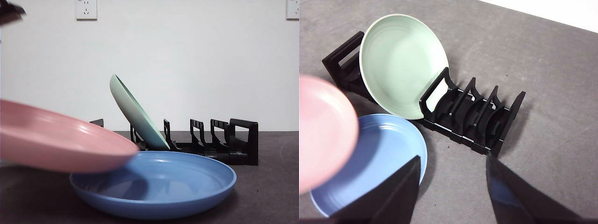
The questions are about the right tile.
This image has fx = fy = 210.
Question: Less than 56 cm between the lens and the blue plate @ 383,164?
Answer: Yes

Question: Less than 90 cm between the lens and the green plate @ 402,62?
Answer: Yes

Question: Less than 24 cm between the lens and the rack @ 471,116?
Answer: No

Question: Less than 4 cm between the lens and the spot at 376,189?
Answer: No

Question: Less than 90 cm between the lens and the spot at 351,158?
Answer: Yes

